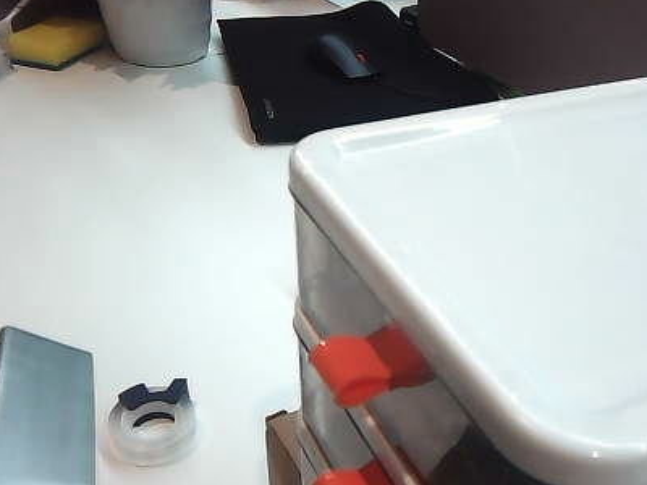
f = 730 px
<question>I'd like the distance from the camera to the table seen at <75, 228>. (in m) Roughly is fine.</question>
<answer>0.63 meters.</answer>
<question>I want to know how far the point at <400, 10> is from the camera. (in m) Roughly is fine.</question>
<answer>1.11 meters.</answer>
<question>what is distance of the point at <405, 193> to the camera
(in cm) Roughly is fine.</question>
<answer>18 centimeters.</answer>
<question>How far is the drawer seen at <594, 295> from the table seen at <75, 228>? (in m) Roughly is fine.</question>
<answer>0.55 meters.</answer>
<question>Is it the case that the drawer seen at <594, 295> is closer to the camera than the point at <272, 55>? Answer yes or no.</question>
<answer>Yes.</answer>
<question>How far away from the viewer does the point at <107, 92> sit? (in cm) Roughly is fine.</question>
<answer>86 centimeters.</answer>
